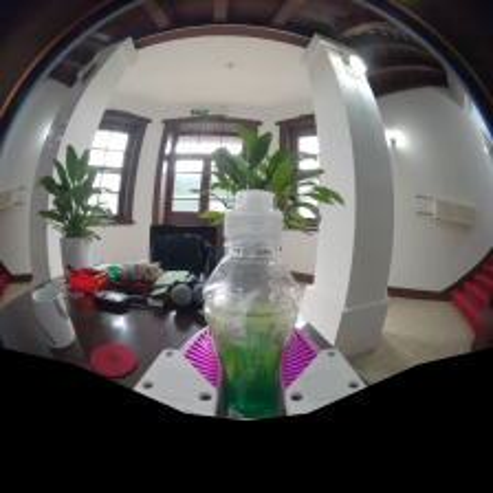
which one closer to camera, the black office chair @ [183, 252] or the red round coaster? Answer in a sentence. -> The nearer to the camera, of the black office chair @ [183, 252] and the red round coaster, is the red round coaster.
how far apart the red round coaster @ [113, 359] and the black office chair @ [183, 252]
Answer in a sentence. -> The distance from the red round coaster @ [113, 359] to the black office chair @ [183, 252] is 0.820 metres.
